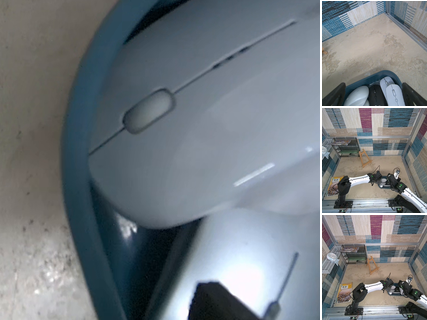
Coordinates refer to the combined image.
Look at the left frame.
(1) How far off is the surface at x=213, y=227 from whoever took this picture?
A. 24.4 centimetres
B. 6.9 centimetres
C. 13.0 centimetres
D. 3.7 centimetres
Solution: C.
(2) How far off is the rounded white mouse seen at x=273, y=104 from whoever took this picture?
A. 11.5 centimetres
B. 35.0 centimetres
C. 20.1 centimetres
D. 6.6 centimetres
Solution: A.
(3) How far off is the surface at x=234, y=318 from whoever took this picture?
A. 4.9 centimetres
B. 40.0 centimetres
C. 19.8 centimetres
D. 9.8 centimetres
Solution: D.
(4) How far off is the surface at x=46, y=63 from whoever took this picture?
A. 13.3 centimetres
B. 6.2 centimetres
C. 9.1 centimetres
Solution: A.
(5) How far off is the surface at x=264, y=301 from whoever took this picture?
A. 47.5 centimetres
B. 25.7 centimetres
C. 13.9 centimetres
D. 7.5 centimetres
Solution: C.
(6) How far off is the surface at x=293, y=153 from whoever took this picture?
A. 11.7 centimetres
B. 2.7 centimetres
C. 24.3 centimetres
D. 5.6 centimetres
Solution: A.
